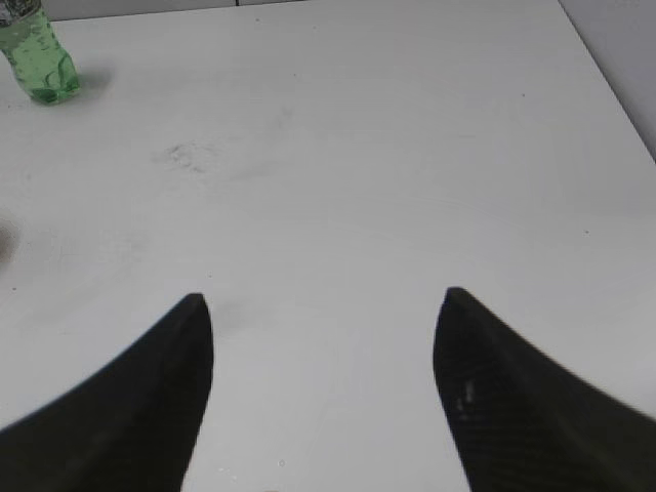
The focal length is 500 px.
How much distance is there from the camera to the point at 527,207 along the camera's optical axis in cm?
42.0

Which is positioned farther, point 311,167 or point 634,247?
point 311,167

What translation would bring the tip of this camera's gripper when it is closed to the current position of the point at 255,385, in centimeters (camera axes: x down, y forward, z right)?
(8.2, 22.0, -4.9)

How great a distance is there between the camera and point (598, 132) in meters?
0.47

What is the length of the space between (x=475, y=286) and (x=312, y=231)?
0.14m

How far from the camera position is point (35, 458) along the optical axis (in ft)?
0.19

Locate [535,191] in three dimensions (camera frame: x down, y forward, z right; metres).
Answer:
(-0.031, 0.430, 0.175)

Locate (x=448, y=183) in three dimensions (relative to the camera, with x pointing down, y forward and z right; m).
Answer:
(-0.038, 0.442, 0.104)

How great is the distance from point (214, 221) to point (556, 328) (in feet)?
0.92

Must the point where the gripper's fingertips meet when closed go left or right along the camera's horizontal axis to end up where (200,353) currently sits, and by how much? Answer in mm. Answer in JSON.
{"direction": "left", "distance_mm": 26}

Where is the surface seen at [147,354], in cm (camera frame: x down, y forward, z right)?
(2.2, 8.8, -3.2)

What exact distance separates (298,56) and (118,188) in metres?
0.25

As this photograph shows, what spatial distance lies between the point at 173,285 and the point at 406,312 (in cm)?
18.1

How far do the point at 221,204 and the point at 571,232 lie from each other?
0.955 ft

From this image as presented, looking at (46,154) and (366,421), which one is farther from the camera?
(46,154)

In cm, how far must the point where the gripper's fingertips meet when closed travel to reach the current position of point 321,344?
24.2

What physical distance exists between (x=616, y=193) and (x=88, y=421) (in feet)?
1.48

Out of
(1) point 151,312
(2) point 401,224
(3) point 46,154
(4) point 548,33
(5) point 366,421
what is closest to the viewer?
(5) point 366,421

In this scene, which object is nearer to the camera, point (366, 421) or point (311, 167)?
point (366, 421)

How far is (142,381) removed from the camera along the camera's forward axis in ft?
0.26

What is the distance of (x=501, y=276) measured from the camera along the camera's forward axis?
1.252ft

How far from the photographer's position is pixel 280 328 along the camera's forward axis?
366 millimetres

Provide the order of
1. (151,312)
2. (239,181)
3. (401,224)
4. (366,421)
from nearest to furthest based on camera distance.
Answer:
(366,421)
(151,312)
(401,224)
(239,181)

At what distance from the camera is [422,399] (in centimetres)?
32.9

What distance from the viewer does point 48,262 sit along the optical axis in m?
0.42

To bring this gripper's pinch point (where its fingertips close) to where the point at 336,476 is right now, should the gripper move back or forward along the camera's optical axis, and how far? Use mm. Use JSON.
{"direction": "forward", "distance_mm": 183}

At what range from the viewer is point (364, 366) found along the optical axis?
345 mm
